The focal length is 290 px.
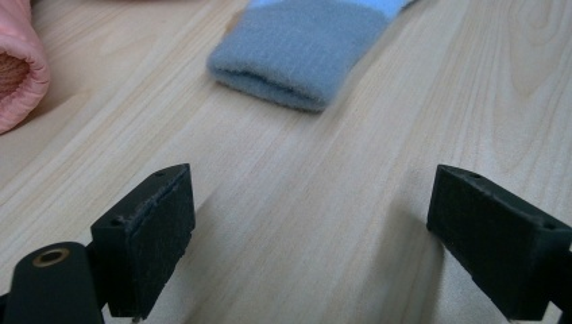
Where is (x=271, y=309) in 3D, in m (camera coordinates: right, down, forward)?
(-0.004, 0.046, 0.090)

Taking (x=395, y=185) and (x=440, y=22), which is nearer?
(x=395, y=185)

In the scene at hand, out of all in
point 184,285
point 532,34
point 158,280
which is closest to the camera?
point 158,280

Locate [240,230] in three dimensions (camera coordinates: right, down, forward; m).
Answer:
(-0.016, 0.024, 0.102)

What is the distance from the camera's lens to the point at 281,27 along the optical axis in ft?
0.405

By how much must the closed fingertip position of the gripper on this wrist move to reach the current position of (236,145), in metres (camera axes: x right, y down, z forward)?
(-0.029, -0.014, 0.004)

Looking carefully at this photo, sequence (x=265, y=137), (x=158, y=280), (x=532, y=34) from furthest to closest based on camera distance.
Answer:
(x=532, y=34)
(x=265, y=137)
(x=158, y=280)

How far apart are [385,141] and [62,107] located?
138mm

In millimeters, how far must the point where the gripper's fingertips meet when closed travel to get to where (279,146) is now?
19

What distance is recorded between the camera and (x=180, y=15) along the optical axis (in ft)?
0.509

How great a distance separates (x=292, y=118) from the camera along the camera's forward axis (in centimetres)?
12.4

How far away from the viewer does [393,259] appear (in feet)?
0.319

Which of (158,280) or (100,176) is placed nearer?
(158,280)

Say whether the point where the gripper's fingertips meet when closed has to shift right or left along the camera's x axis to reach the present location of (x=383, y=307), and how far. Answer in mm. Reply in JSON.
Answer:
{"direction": "right", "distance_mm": 21}

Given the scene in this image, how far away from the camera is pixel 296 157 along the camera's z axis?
0.378ft

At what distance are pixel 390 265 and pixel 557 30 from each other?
6.16 inches

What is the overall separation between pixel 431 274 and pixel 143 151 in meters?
0.114

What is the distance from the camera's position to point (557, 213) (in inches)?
4.14

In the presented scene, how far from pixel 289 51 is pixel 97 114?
0.085 meters

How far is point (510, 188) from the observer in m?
0.110

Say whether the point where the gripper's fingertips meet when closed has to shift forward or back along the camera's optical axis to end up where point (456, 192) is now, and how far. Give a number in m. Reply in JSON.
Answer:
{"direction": "back", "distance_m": 0.034}

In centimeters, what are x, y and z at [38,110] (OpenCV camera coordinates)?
(-10.7, -2.2, 12.5)

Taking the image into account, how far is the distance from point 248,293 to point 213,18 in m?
0.136

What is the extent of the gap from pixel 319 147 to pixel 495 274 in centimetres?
6.9

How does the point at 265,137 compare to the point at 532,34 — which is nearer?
the point at 265,137

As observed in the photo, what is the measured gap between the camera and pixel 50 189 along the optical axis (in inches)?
4.25

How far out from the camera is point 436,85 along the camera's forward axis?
5.24 inches
